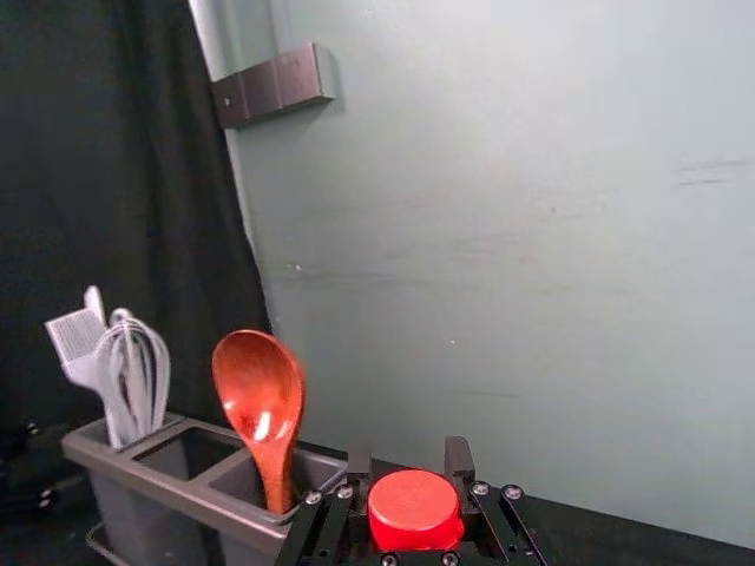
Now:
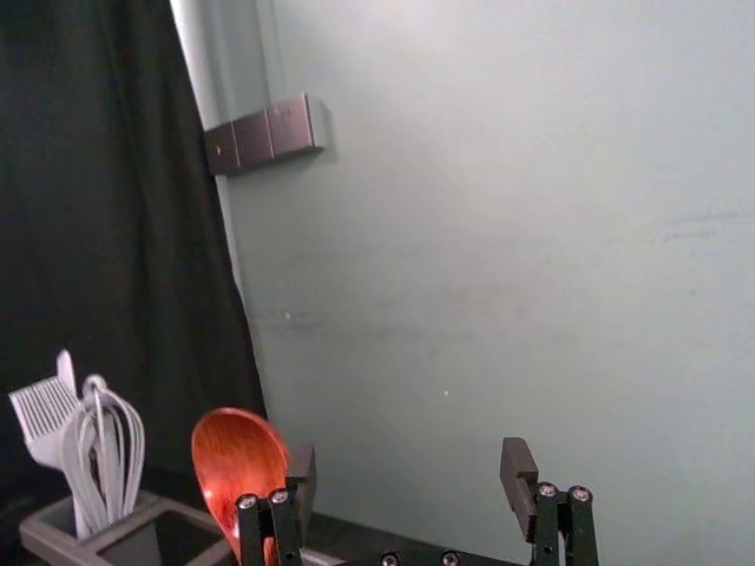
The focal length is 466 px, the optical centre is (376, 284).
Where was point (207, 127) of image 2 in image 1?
[214, 79]
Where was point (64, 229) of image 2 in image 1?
[78, 180]
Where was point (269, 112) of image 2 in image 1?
[277, 61]
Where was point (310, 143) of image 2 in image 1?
[319, 93]
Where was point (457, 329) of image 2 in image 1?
[462, 279]
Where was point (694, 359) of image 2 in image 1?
[691, 307]
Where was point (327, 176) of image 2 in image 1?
[335, 127]
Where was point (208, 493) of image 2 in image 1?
[227, 405]
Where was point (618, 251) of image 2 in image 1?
[622, 201]
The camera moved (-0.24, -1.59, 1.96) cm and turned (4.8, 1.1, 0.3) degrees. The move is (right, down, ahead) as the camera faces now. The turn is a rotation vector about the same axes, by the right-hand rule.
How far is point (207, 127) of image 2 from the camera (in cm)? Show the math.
Same point in image 1: (214, 79)
Lens distortion: small
Without the rotation = (214, 79) rotated by (-4.8, -1.1, -0.3) degrees = (208, 124)
Disparity in y = 124 - 127 = -3 px, too small to triangulate
Depth by eye ≈ 90.2 cm
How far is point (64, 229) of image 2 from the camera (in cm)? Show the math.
Same point in image 1: (78, 180)
Lens distortion: small
Without the rotation = (78, 180) rotated by (-4.8, -1.1, -0.3) degrees = (69, 221)
Disparity in y = 221 - 229 = -8 px, too small to triangulate
Depth by eye ≈ 78.0 cm
